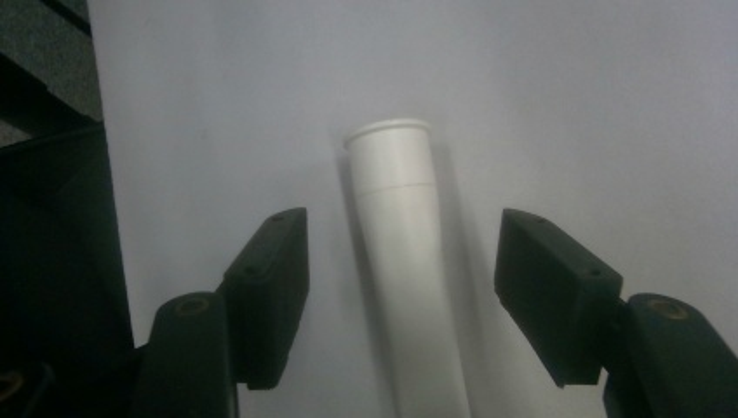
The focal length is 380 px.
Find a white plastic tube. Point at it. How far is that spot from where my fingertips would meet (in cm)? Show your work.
Where the fingertips would meet: at (398, 231), depth ≈ 11.2 cm
White plastic tube: at (389, 147), depth ≈ 10.5 cm
Forward = object depth - fingertip depth = 10.5 - 11.2 = -0.7 cm
Right of the fingertips ≈ -0.3 cm
Down from the fingertips ≈ -2.4 cm
Distance = √(forward² + right² + down²) = √((-0.7)² + (-0.3)² + (-2.4)²) = 2.5 cm
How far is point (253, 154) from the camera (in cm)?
13.1
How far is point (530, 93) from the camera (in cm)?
12.9
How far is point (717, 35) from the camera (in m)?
0.128
